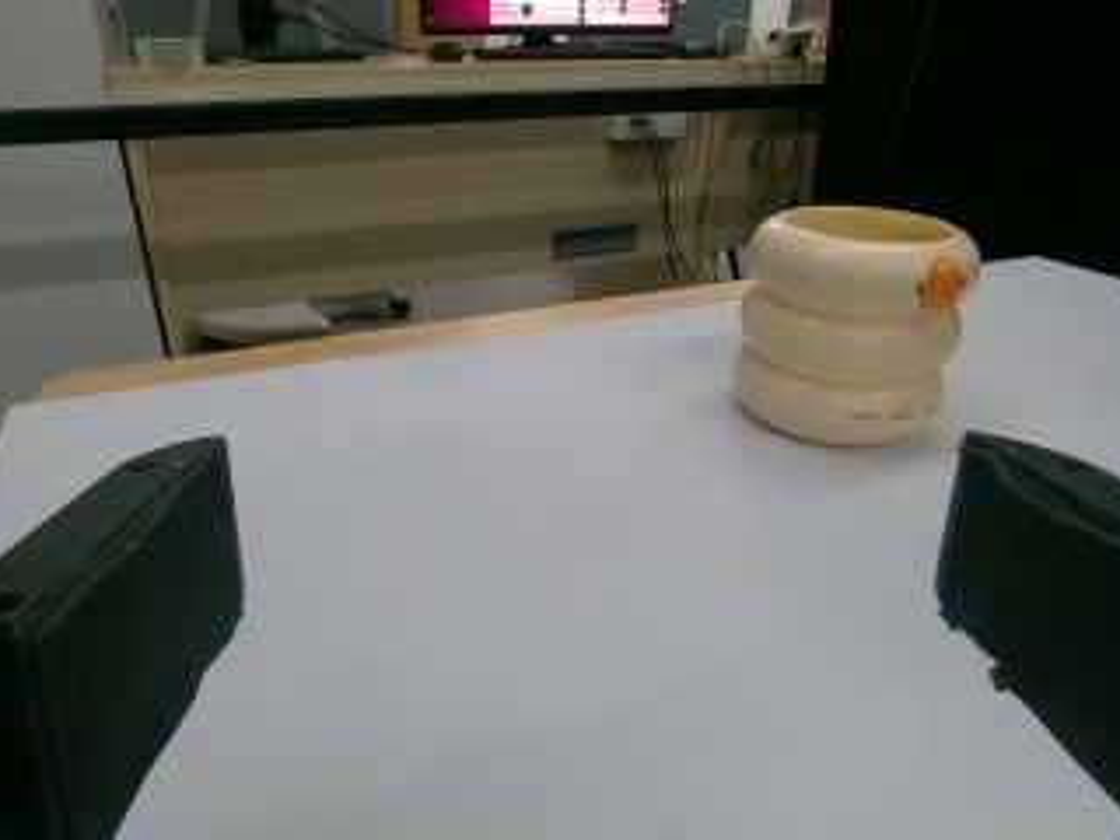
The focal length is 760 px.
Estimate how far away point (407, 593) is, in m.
0.28
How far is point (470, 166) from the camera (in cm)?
150.5
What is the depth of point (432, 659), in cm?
24.7
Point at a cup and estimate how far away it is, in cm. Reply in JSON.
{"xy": [852, 323], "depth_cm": 34.1}
